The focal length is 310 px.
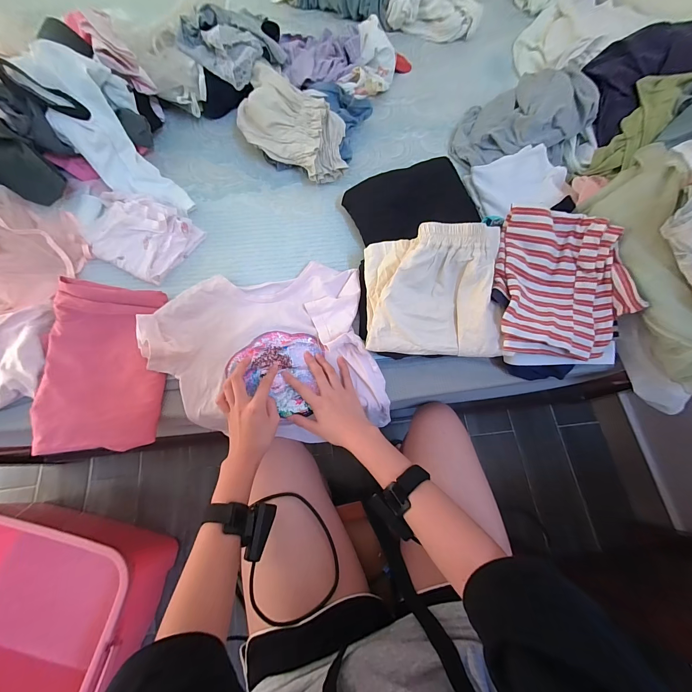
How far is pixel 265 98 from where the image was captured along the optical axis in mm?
605

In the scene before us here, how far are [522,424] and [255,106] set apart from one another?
3.683ft

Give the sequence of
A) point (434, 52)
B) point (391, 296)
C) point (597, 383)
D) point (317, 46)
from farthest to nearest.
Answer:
1. point (597, 383)
2. point (434, 52)
3. point (317, 46)
4. point (391, 296)

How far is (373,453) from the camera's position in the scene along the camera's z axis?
1.397ft

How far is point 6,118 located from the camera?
50.5 cm

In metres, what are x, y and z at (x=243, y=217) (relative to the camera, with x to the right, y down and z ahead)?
(-0.202, -0.254, 0.614)

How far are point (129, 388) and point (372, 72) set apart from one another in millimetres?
827

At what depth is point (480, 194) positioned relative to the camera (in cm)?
61.1

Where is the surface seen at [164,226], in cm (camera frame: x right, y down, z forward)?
(-32.8, -21.5, 56.2)

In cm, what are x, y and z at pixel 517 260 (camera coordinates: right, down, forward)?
(25.4, -12.6, 46.1)

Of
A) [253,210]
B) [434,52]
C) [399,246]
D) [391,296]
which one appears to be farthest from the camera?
[434,52]

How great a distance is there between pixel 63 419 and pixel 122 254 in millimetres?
284

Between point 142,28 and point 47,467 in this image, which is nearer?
point 142,28

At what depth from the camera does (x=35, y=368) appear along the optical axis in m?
0.464

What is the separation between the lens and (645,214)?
1.398 feet

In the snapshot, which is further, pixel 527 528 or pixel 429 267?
pixel 527 528

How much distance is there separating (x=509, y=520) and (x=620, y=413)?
47.0 cm

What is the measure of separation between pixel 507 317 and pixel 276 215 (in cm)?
46.2

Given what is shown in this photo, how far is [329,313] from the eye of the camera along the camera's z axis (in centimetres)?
53.1

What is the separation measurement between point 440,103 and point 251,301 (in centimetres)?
64.8

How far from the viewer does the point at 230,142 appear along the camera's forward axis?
0.683m

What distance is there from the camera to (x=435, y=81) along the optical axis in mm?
763

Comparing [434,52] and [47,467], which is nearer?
[434,52]
